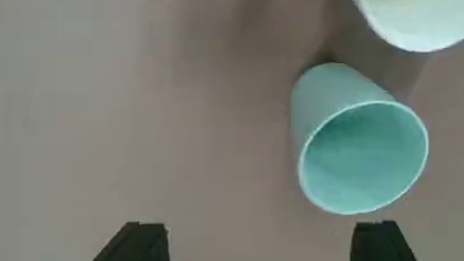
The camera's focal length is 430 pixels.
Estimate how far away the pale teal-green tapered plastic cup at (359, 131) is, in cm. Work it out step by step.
Real size: about 9.1 cm
Edge pixels: (350, 68), (371, 210)
Apparent size = sqrt((371 - 350)^2 + (210 - 68)^2) = 144 px
Distance = focal length * real size / apparent size = 430 * 9.1 / 144 = 27.2 cm
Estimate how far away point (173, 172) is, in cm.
31.9
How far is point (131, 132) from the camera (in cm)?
29.8
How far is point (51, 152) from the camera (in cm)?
29.3
